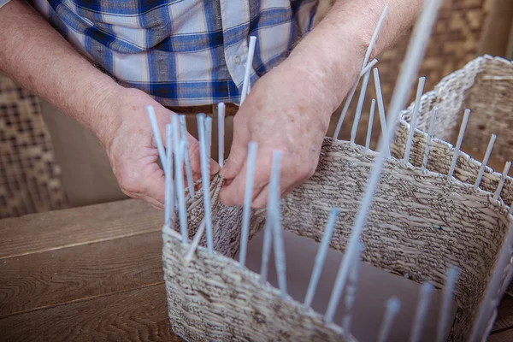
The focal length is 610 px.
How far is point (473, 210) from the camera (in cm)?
53.5
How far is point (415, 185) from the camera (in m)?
0.56
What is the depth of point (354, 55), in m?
0.58
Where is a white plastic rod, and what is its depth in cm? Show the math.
Location: (278, 224)
Edges: (274, 150), (281, 296)
Apparent size = sqrt((281 - 274)^2 + (296 - 150)^2) = 146 px
Actual size: about 10.0 cm
Depth = focal length * actual size / apparent size = 610 * 10.0 / 146 = 41.8 cm
